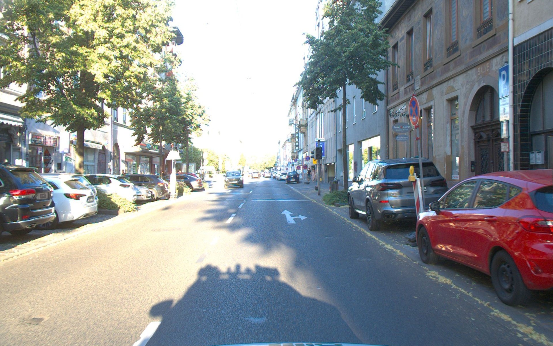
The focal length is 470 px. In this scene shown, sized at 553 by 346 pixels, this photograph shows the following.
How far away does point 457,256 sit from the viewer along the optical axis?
22.3 feet

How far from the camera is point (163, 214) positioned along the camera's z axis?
17.5m

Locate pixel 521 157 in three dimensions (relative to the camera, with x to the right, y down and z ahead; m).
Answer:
(6.48, -0.33, 12.56)

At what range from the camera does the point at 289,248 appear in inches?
364

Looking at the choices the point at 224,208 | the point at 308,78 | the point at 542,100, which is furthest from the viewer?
the point at 308,78

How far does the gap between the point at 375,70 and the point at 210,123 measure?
24295 millimetres

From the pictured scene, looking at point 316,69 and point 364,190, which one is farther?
point 316,69

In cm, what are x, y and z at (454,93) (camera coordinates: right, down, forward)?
(632, -267, 1698)

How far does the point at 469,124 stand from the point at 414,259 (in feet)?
29.3

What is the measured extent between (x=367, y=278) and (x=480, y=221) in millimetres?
1740

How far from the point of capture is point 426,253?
7.96 m

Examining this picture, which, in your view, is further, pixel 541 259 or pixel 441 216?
pixel 441 216

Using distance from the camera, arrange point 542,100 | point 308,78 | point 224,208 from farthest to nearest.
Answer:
point 308,78 > point 224,208 > point 542,100

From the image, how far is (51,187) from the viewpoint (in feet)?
37.9

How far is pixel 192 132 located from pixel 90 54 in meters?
26.1

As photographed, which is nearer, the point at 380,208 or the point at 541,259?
the point at 541,259

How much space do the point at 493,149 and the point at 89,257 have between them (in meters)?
11.9

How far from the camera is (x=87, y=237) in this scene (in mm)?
11612

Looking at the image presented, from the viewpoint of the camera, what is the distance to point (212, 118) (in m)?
44.7

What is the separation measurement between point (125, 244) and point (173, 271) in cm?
341

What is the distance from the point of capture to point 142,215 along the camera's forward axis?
17515 mm

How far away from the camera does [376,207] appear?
11648mm

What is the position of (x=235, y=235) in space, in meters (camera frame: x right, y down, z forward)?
(-1.08, 1.47, 11.01)
